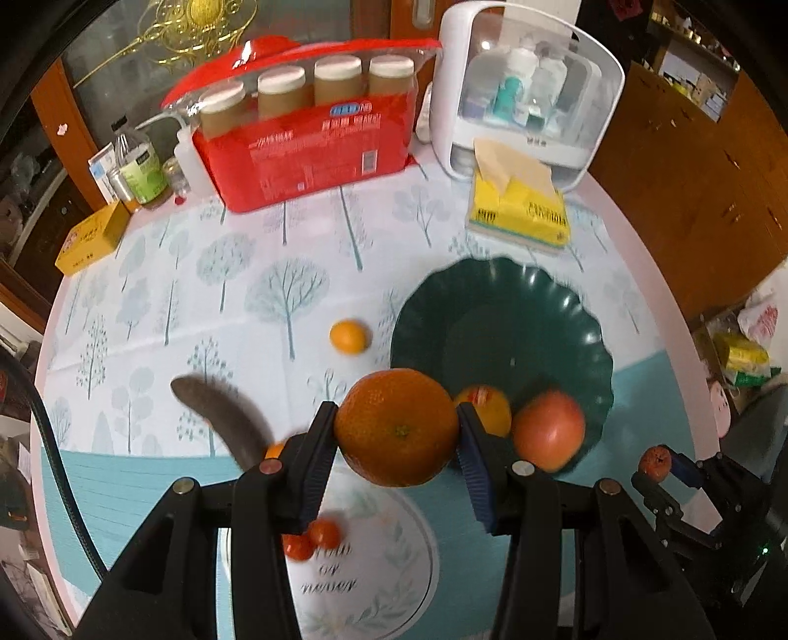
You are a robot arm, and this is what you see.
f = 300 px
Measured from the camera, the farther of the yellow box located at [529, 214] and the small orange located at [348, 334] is the yellow box.
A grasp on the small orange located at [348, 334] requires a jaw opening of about 1.4 inches.
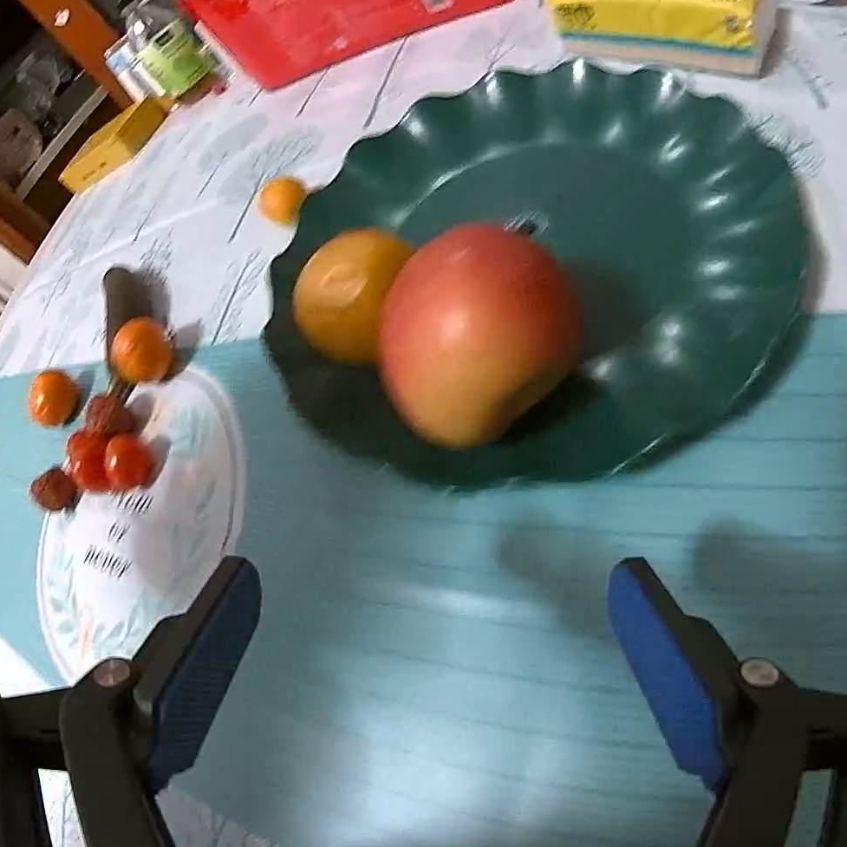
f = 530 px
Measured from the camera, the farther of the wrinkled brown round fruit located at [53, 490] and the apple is the wrinkled brown round fruit.
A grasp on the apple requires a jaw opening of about 2.5 inches.
